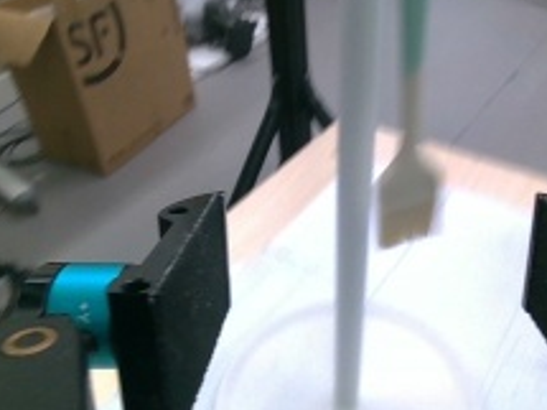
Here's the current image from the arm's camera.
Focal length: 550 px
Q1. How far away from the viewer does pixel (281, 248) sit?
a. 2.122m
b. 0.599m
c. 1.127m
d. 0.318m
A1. b

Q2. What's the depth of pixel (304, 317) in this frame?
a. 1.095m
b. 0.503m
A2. b

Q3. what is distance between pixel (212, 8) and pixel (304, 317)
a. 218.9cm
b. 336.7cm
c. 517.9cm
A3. a

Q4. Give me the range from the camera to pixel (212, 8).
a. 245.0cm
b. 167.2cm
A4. a

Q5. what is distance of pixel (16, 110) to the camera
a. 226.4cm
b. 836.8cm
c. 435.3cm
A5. a

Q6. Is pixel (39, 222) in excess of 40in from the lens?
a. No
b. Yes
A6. b

